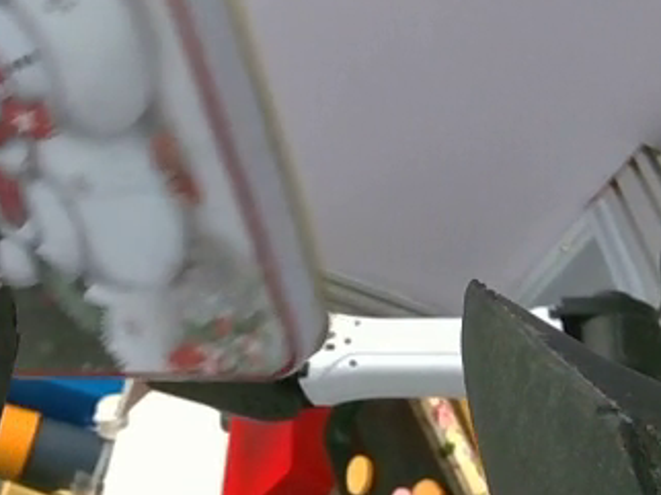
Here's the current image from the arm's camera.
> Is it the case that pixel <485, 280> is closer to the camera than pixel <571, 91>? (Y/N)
N.
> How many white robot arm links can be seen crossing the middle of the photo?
There is one white arm link.
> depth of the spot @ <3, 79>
187 mm.
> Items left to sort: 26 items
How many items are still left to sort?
There are 26 items left to sort.
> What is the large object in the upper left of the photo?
A tin or box with a snowman-like design
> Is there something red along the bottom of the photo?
Yes, there is.
